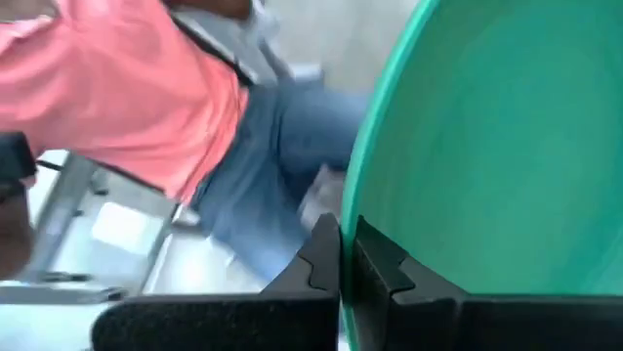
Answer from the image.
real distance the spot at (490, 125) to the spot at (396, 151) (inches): 2
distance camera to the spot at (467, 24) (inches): 4
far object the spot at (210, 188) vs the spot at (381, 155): spot at (210, 188)
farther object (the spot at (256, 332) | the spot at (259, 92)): spot at (259, 92)
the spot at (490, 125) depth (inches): 5
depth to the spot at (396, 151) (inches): 5
